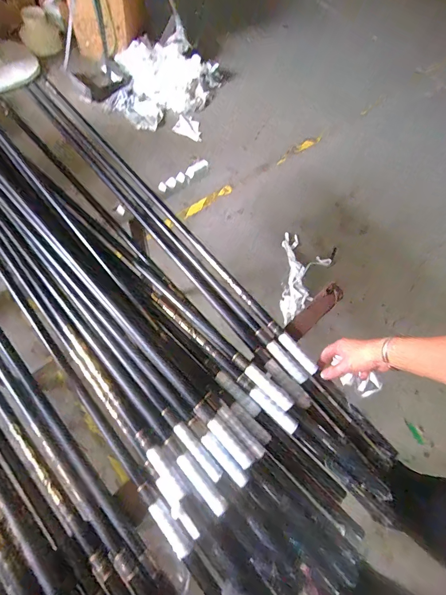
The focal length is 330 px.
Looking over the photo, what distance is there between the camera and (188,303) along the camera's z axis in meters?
0.644

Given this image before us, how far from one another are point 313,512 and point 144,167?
5.607 feet

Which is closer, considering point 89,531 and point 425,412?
point 89,531

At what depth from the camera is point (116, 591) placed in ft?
1.478

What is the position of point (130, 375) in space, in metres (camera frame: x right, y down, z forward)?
(-0.156, 0.132, 0.552)

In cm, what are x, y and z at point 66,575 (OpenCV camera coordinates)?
(-21.1, 37.5, 44.3)

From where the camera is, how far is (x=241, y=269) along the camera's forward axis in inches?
58.04

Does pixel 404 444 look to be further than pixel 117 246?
Yes

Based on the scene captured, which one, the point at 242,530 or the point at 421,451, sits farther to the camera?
the point at 421,451

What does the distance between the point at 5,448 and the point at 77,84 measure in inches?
69.80

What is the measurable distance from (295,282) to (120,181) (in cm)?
82.8

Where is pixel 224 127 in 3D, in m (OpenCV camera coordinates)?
(0.010, -0.854, 1.649)

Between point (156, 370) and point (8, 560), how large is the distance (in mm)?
309

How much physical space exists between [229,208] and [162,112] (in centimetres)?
63.7

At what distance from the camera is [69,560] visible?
0.453 meters

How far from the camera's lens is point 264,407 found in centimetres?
56.1

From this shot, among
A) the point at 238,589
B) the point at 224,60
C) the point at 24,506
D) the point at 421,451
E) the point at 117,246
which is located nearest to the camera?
the point at 238,589

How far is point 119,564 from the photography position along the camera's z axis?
463mm

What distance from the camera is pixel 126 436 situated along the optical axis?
53.0cm

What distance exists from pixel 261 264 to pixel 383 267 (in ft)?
2.166

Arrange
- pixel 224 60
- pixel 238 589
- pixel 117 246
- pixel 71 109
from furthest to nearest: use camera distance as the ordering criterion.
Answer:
pixel 224 60 → pixel 71 109 → pixel 117 246 → pixel 238 589

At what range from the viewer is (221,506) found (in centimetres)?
48.4

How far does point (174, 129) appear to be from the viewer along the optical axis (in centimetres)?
168.1
